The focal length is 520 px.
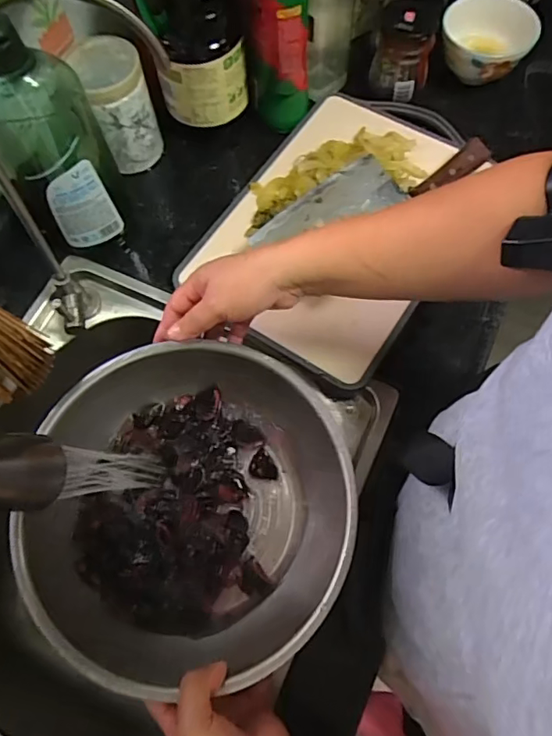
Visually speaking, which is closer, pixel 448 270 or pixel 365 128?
pixel 448 270

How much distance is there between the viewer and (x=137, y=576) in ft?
1.419

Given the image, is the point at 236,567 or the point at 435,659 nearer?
the point at 435,659

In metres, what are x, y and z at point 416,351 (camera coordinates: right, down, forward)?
(0.145, -0.017, 0.538)

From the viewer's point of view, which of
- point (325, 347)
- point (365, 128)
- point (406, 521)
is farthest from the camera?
point (365, 128)

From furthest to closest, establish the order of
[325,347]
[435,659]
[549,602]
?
[325,347] > [435,659] > [549,602]

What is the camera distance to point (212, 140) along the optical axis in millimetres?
664

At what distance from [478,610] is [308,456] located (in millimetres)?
271

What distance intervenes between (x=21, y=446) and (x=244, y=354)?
0.633ft

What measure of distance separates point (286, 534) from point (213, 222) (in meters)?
0.352

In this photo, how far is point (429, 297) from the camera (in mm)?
398

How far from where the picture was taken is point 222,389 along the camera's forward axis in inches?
19.23

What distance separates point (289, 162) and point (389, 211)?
27.5 centimetres

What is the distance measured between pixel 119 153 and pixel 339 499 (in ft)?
1.585

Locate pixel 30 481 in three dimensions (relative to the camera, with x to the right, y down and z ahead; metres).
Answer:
(-0.154, 0.071, 0.319)

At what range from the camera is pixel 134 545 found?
445mm

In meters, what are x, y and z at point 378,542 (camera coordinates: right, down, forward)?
(0.107, 0.183, 0.545)

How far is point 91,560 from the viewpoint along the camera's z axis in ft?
1.443

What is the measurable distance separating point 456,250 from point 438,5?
1.770ft

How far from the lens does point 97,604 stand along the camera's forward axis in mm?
432

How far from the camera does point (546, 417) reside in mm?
224

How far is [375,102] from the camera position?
650mm

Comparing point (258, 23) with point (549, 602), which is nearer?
point (549, 602)
